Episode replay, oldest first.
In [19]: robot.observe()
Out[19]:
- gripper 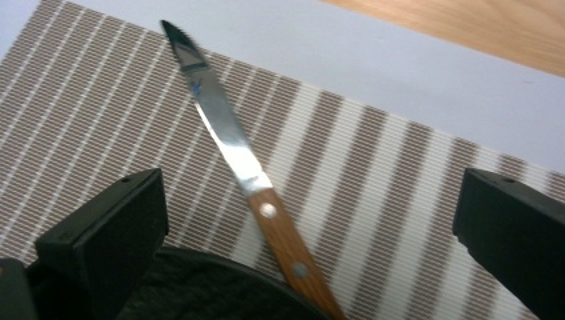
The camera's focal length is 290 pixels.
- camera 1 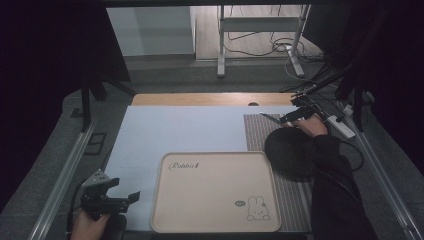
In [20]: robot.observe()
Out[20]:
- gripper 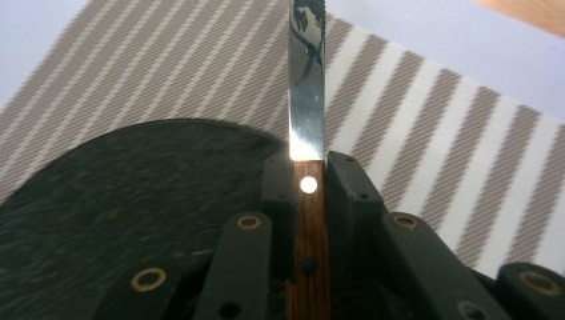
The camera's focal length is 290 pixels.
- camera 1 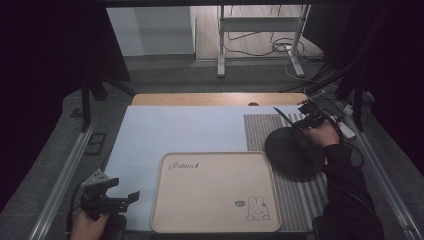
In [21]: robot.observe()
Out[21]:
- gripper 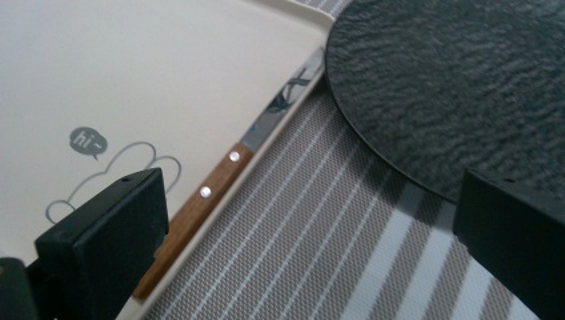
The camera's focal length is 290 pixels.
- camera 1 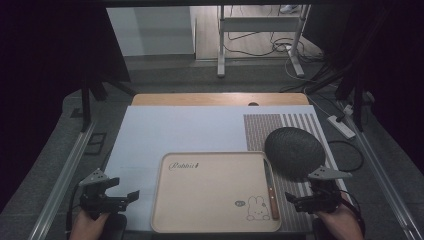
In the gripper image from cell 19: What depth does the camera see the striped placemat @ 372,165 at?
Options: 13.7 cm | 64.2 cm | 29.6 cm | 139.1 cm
13.7 cm
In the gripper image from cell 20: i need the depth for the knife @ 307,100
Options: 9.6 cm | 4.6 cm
9.6 cm
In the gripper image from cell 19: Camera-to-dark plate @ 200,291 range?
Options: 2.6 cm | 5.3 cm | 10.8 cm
10.8 cm
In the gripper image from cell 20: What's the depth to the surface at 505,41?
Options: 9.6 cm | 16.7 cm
16.7 cm
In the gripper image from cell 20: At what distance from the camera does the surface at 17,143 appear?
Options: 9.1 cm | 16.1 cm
16.1 cm
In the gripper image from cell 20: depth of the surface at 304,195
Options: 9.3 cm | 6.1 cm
9.3 cm
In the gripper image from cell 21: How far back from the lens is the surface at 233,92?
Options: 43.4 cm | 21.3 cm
21.3 cm
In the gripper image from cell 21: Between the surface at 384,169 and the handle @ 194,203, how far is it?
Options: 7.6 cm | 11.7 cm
11.7 cm
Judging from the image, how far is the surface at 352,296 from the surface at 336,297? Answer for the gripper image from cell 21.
0.8 cm
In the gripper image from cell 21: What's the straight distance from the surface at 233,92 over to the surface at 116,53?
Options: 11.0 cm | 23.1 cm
11.0 cm
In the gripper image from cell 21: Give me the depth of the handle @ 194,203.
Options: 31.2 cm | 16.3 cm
16.3 cm
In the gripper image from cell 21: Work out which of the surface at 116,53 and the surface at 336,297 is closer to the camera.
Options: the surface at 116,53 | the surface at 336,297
the surface at 336,297
